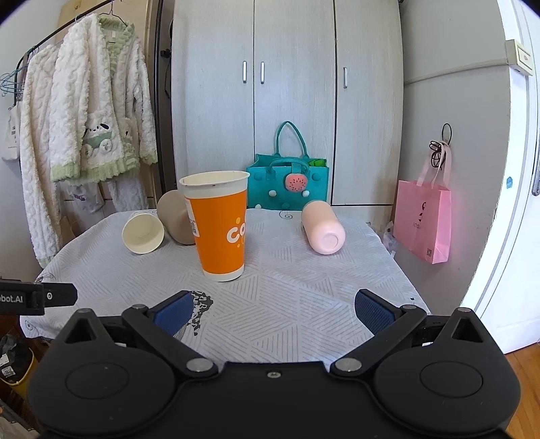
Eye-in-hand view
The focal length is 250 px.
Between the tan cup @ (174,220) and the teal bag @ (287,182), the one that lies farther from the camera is the teal bag.
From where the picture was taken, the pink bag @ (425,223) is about 76.6 cm away.
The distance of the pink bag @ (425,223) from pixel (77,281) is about 96.7 cm.
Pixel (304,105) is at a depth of 92.1 cm.
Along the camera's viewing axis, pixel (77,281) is 29.1 cm out.
